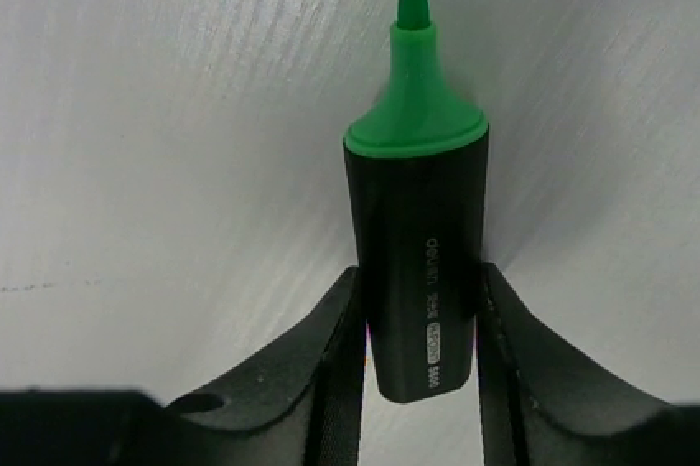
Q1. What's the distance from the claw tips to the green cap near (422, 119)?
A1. 46 millimeters

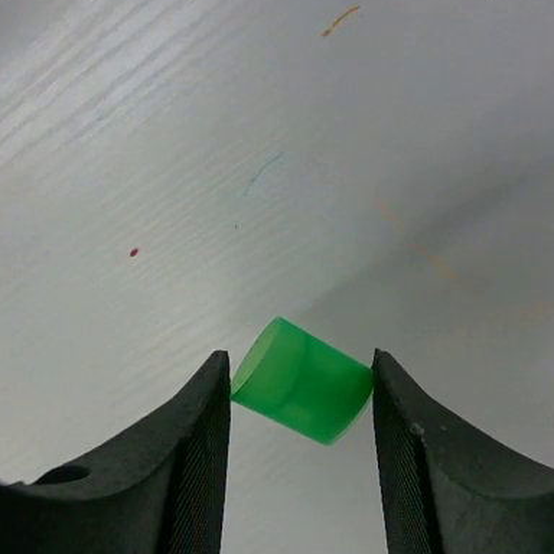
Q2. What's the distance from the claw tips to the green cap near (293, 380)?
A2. 3 millimeters

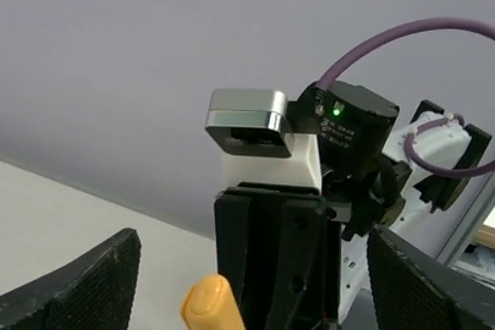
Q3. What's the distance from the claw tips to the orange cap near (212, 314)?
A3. 53 millimeters

